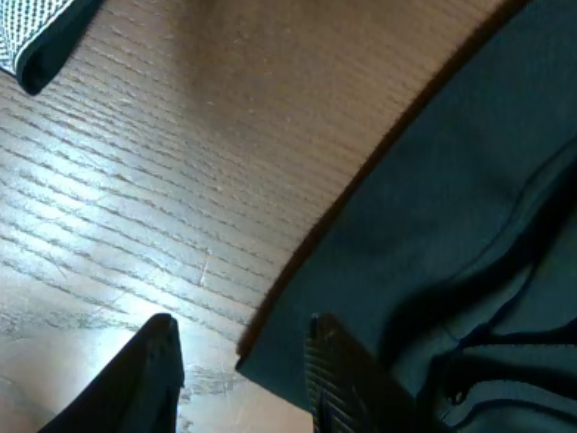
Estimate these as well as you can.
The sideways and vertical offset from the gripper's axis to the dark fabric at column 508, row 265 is 109 millimetres to the right and 50 millimetres down.
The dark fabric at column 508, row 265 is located 148 millimetres from the end effector's fingertips.
